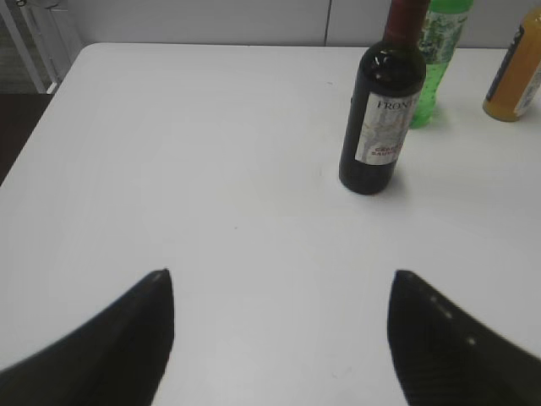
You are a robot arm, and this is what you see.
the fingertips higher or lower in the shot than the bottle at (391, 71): lower
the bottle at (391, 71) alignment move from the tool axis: right by 9.6cm, then up by 4.4cm
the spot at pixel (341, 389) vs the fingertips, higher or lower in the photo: lower
